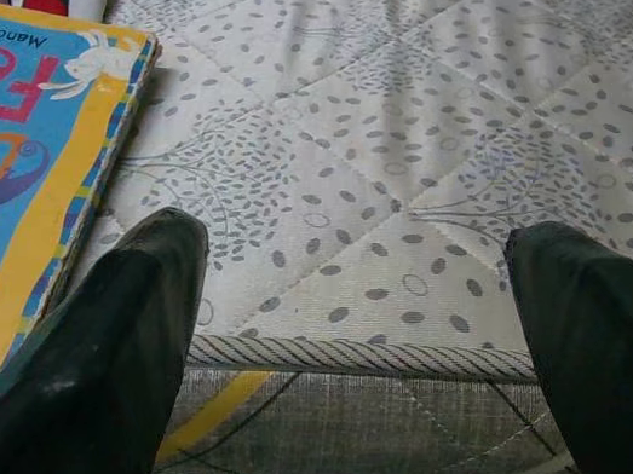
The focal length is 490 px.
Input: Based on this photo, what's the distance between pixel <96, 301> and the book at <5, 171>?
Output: 18.0 centimeters
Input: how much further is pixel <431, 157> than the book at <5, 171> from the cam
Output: 3.9 centimeters
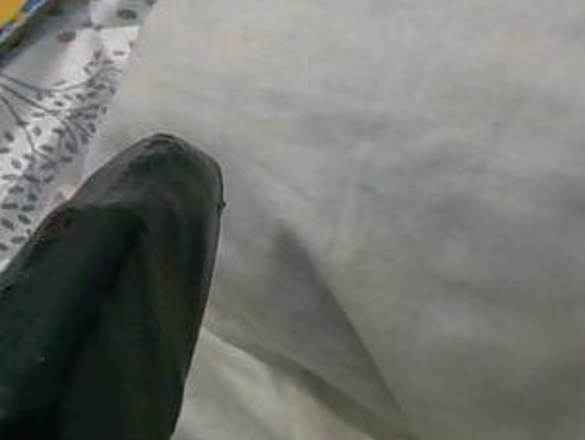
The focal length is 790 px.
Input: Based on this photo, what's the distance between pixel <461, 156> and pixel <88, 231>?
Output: 13.7 centimeters
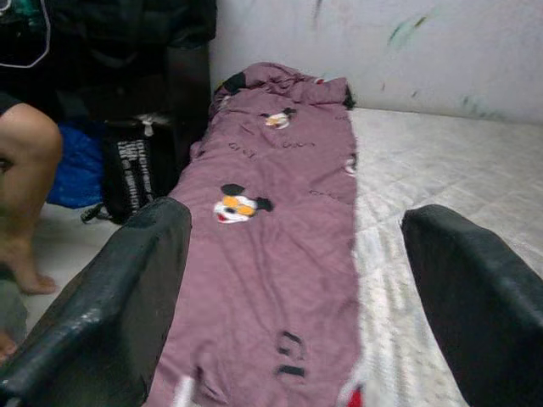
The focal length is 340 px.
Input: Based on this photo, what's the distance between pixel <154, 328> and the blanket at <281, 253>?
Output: 56.0 centimeters
